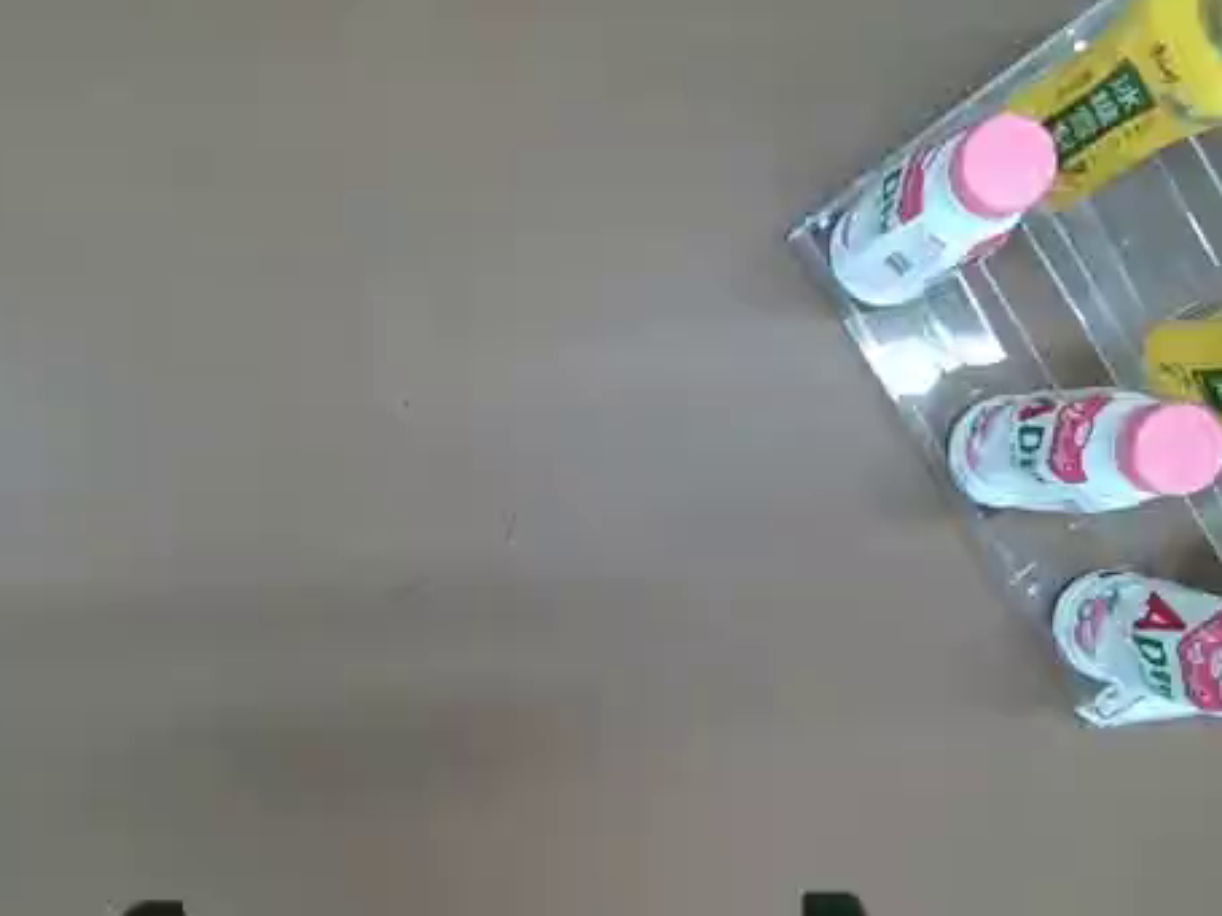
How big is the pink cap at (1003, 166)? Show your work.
Physical size ≈ 3.8 cm
Opposite edges: (983, 125), (1025, 209)
Apparent size = √((1025 − 983)² + (209 − 125)²) = 94 px
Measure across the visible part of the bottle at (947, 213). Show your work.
Physical size ≈ 5.4 cm
Opposite edges: (911, 155), (973, 255)
Apparent size = √((973 − 911)² + (255 − 155)²) = 118 px
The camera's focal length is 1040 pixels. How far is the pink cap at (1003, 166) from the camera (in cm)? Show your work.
Distance = focal length × physical size / apparent size = 1040 × 3.8 / 94 = 42.0 cm
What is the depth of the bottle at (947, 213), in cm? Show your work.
Distance = focal length × physical size / apparent size = 1040 × 5.4 / 118 = 47.6 cm
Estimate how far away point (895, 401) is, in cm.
62.0
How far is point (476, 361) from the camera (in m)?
0.628
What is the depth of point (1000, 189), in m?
0.419
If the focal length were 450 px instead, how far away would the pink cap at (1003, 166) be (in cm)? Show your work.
Distance = focal length × physical size / apparent size = 450 × 3.8 / 94 = 18.2 cm
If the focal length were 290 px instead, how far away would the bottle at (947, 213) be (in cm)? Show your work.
Distance = focal length × physical size / apparent size = 290 × 5.4 / 118 = 13.3 cm
